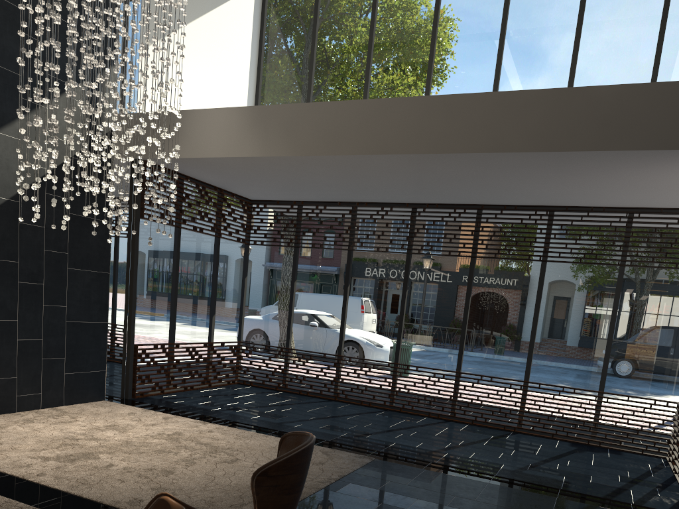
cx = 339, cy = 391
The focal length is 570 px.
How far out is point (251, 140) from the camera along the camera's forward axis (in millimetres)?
5898

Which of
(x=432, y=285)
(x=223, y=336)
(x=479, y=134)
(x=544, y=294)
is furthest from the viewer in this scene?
(x=223, y=336)

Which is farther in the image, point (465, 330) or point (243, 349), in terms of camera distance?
point (243, 349)

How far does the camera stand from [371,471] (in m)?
4.90

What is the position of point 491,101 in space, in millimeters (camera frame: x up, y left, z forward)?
(2489, -1297, 4893)

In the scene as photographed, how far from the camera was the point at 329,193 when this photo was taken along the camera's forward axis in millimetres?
7485

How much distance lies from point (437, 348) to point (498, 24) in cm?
401

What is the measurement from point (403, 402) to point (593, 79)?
4.47 m

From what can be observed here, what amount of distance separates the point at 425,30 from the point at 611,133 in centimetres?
395

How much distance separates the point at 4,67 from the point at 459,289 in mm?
5355

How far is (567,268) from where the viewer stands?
690 cm

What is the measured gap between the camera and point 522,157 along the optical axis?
196 inches

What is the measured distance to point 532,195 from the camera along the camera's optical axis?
6382 millimetres

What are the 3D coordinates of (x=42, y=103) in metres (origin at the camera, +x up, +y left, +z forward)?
(2.74, 2.83, 5.44)

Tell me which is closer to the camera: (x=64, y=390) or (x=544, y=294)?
(x=64, y=390)

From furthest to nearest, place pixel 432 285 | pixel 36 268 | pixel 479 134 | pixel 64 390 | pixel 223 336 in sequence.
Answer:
pixel 223 336
pixel 432 285
pixel 64 390
pixel 36 268
pixel 479 134

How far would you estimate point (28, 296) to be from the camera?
5.61 m

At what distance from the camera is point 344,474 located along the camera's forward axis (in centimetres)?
470

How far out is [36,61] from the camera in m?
4.47

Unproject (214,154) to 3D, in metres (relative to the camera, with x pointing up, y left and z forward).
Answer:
(2.54, 1.33, 6.10)

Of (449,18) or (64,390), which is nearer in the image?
(64,390)

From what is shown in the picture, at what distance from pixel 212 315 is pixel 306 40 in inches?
161

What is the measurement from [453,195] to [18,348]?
5.03 m
